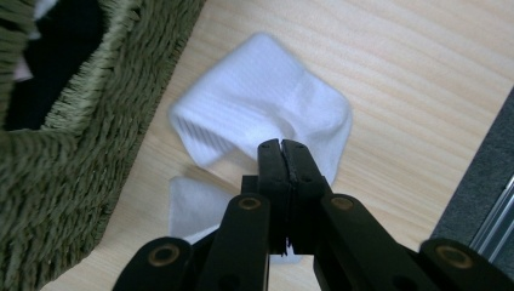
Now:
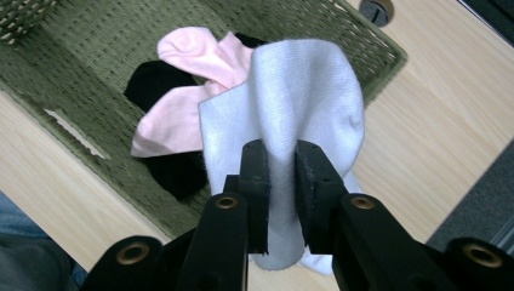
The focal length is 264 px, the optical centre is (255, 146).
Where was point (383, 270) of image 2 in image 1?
on the gripper
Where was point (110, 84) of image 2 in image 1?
out of view
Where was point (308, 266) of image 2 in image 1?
hidden
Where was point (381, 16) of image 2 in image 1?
out of view
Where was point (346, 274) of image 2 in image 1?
on the gripper
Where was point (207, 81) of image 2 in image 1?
out of view
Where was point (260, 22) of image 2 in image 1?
out of view
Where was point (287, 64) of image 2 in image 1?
moved
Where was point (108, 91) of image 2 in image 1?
out of view
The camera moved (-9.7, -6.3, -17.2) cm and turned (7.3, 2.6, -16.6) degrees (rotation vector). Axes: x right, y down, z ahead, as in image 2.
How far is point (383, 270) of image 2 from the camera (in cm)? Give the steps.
Match in image 1: it moves with the camera, so can't triangulate
Estimated depth ≈ 4.9 cm
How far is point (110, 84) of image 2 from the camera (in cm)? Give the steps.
Match in image 1: out of view, so can't triangulate
Estimated depth ≈ 34.2 cm
